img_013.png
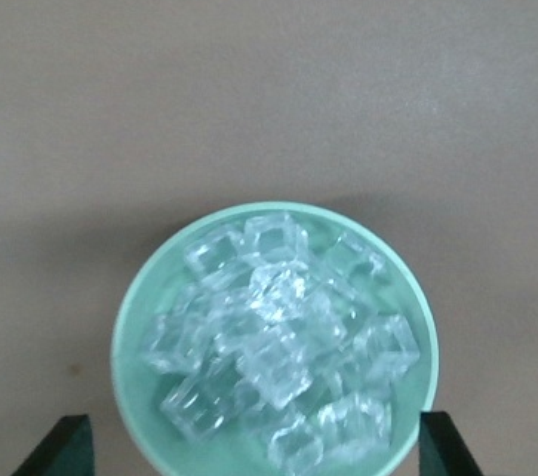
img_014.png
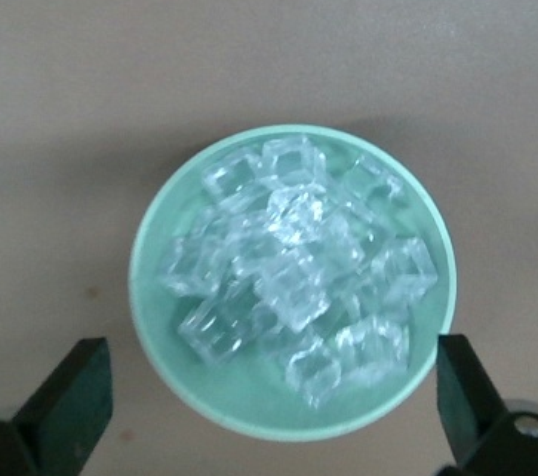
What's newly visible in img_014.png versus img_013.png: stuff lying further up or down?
down
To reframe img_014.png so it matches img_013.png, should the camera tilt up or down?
up
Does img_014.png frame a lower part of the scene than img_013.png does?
yes
